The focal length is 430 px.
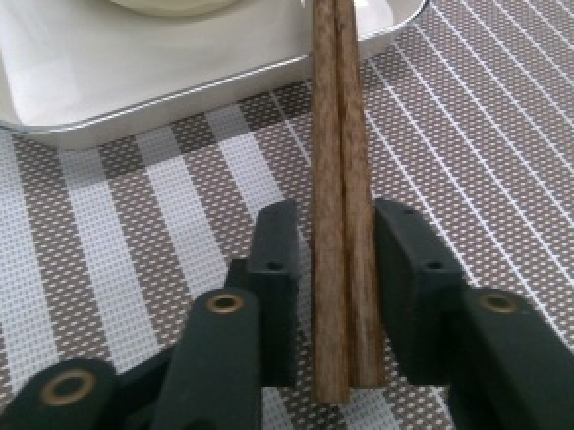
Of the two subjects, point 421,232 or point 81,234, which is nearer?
point 421,232

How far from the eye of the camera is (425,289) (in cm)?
7.1

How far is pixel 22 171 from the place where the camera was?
0.125m

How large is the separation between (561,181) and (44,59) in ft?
0.565

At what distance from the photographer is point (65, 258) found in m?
0.114

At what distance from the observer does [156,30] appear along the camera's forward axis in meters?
0.149

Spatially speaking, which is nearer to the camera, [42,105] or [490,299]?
[490,299]

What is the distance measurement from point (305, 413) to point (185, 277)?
0.149 ft

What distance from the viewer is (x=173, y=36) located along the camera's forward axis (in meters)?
0.148

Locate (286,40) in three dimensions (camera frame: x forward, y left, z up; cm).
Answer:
(15.1, 0.0, 6.2)

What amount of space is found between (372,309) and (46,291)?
84 millimetres

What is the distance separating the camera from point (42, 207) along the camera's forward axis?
121mm

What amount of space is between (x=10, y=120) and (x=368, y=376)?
0.118m

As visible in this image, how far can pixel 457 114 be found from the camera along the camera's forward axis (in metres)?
0.142

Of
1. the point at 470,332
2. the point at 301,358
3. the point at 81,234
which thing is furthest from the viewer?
the point at 81,234

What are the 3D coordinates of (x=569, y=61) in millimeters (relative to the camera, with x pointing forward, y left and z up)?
(156, -105, 57)

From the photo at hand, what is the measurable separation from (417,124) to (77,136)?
0.103m

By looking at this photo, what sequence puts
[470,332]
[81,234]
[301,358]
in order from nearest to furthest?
[470,332], [301,358], [81,234]

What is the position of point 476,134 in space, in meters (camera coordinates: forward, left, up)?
(0.139, -0.063, 0.027)

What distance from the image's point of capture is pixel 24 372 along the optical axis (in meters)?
0.102

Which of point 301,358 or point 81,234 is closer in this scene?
point 301,358

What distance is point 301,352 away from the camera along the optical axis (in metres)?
0.094

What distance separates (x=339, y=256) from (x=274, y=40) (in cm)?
9.7
